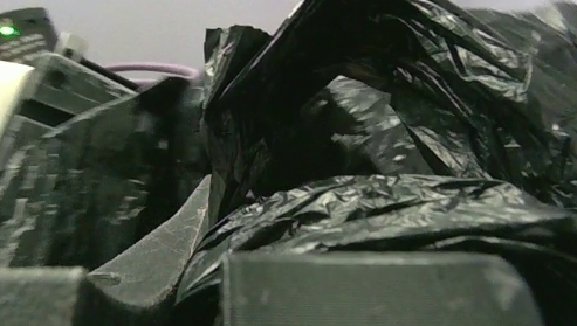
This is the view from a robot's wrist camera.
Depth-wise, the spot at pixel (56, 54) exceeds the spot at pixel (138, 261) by 0.11 m.
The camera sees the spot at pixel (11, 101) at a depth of 0.19 m.
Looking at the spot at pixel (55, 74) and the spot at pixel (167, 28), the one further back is the spot at pixel (167, 28).
